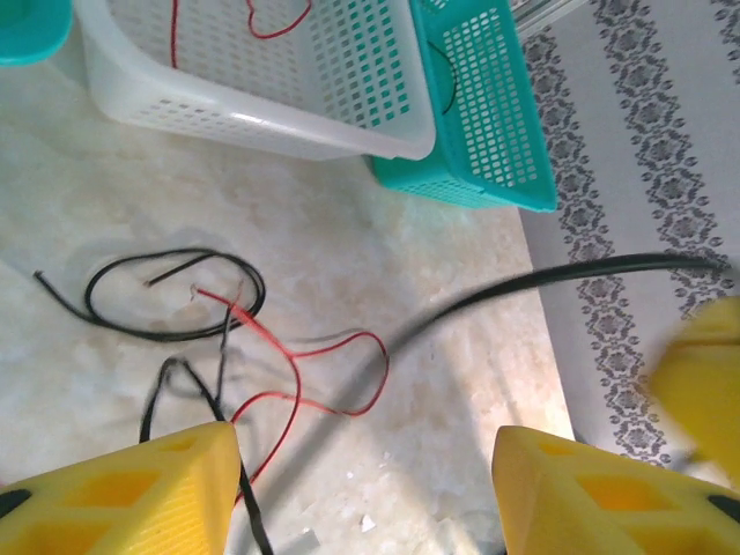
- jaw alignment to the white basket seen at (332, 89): Left 0.031 m / up 0.047 m
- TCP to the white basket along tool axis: 0.380 m
